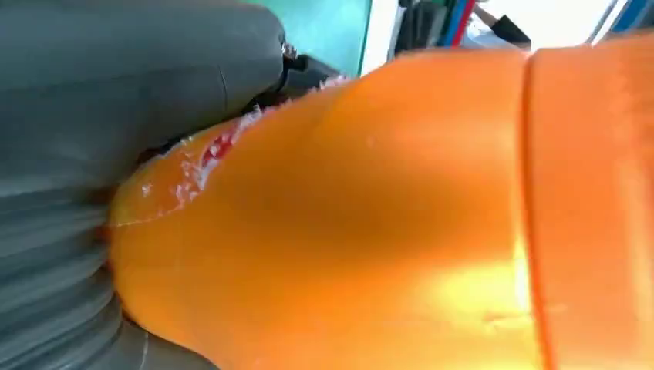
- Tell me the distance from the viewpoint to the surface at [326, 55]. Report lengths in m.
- 0.647 m.
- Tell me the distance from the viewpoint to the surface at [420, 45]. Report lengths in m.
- 1.104 m.
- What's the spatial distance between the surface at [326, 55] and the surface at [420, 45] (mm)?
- ~592 mm
